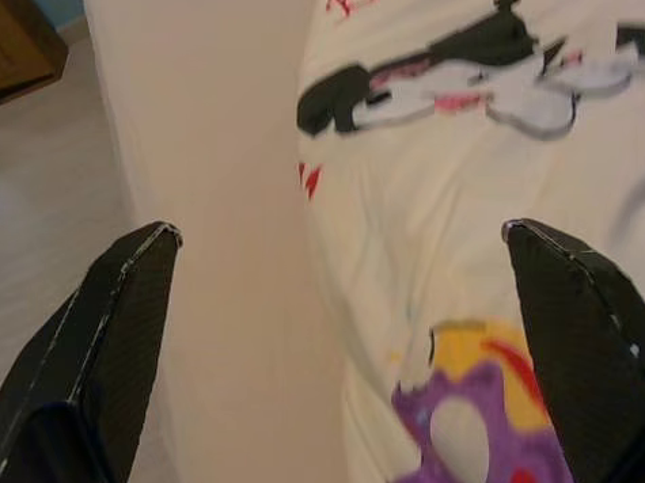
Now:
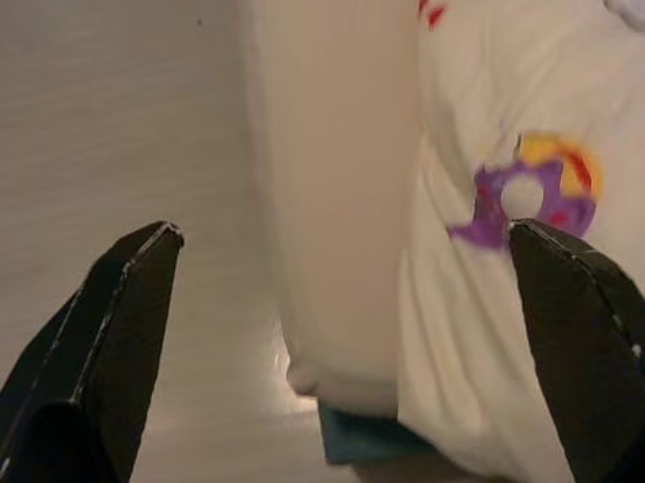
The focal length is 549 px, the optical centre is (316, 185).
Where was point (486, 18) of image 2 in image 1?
[362, 171]
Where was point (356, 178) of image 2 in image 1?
[274, 412]
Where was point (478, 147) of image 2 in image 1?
[388, 353]
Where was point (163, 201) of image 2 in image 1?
hidden
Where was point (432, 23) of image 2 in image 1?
[312, 190]
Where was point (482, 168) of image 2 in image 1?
[398, 390]
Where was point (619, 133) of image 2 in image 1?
hidden
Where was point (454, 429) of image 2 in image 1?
out of view
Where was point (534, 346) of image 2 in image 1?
on the gripper
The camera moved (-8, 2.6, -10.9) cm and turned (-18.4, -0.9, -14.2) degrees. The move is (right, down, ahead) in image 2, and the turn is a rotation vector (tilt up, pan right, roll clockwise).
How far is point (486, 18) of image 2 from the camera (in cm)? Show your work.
Match in image 1: (362, 171)
Lens distortion: small
Corrected for the turn = (362, 171) rotated by (18.4, 0.9, 14.2) degrees = (399, 2)
Parallax in x = 399 - 486 = -87 px
Pixels from centre = 399 - 316 = 83 px
Depth = (focal length · move right - pixels from centre · move ahead) / parallax = (549 · (-8) - 83 · (-10.9)) / (-87) = (-4392 - (-904.7)) / (-87) = -3487.3 / (-87) = 40.1 cm
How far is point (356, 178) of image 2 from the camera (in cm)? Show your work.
Match in image 1: (274, 412)
Lens distortion: small
Corrected for the turn = (274, 412) rotated by (18.4, 0.9, 14.2) degrees = (256, 211)
Parallax in x = 256 - 356 = -100 px
Pixels from centre = 256 - 316 = -60 px
Depth = (focal length · move right - pixels from centre · move ahead) / parallax = (549 · (-8) - (-60) · (-10.9)) / (-100) = (-4392 - 654) / (-100) = -5046 / (-100) = 50.5 cm
